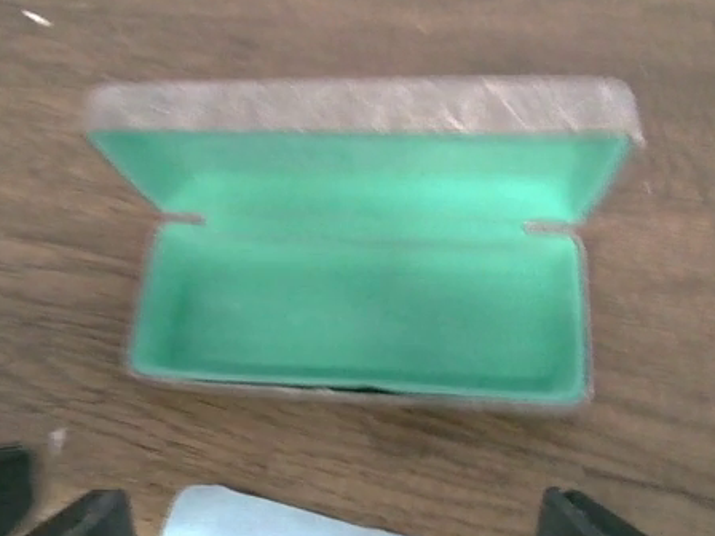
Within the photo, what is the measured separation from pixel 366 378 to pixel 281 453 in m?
0.04

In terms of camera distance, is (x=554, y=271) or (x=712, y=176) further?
(x=712, y=176)

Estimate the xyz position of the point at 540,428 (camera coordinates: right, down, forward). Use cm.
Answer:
(6.3, 5.6, 21.5)

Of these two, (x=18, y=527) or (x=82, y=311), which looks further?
(x=82, y=311)

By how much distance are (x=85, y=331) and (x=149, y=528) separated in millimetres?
84

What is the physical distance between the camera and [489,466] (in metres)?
0.21

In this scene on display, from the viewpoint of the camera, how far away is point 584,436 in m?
0.21

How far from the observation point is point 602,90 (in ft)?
0.56

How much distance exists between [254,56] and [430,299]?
154 millimetres

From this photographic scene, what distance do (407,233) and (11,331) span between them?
16.6 centimetres

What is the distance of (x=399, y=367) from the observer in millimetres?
226

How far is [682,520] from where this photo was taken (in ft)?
0.65

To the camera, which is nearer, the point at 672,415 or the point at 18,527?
the point at 18,527

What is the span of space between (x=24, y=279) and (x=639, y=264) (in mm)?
249

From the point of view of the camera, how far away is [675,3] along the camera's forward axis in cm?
29.8

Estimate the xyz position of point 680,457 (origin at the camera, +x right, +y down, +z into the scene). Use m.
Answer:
(0.107, 0.063, 0.207)

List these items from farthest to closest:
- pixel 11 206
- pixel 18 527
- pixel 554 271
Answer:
pixel 11 206 > pixel 554 271 > pixel 18 527

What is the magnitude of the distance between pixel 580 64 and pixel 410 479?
0.646 feet

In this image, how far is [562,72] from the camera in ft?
0.94

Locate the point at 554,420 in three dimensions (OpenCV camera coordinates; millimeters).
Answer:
(68, 53, 216)

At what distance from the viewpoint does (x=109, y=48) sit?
1.040 feet

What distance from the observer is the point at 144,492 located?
0.702 ft

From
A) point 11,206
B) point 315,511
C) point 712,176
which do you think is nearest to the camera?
point 315,511
